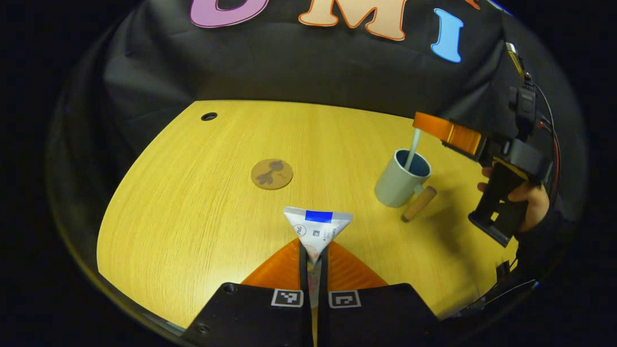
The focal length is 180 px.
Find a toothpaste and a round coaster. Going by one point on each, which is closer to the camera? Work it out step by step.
Toothpaste: pixel (318, 227), depth ~ 12.5 cm
Round coaster: pixel (272, 174), depth ~ 35.3 cm
Compare the depths: 12.5 < 35.3
Closer to the camera: toothpaste
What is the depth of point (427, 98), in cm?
62.3
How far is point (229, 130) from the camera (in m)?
0.450
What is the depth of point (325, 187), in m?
0.348
